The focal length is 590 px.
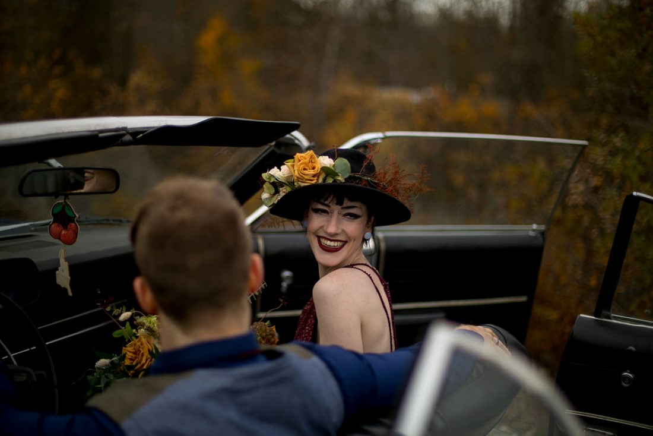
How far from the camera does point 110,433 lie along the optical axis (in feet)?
3.92

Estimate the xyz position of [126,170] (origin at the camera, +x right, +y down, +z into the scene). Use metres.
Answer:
(-1.01, -0.24, 2.99)

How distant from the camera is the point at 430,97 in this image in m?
12.1

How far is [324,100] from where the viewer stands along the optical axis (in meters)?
13.8

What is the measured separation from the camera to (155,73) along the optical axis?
1235 centimetres

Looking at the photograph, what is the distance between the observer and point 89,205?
3.19 m

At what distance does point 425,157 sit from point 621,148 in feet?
10.1

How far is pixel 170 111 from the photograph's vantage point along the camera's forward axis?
1190cm

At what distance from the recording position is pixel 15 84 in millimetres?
8180

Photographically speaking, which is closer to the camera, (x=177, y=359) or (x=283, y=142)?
(x=177, y=359)

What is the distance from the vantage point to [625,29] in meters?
4.84

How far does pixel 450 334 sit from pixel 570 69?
10793 mm

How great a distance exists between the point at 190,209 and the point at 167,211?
0.05 metres

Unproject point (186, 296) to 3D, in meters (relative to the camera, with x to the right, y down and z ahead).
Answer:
(-0.30, 0.17, 1.28)

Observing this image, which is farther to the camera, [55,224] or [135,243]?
[55,224]

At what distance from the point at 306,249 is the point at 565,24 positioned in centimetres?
922

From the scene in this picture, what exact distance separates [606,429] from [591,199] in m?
2.75

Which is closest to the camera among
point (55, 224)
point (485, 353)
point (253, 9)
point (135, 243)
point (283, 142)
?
point (485, 353)

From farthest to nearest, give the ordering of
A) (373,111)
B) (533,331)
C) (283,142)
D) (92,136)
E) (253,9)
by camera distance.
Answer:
1. (253,9)
2. (373,111)
3. (533,331)
4. (283,142)
5. (92,136)

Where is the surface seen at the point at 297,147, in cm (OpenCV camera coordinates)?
(-17, -41, 347)

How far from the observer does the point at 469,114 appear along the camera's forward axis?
453 inches

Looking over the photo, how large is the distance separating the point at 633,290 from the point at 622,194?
0.86 m

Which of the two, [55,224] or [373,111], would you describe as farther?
[373,111]
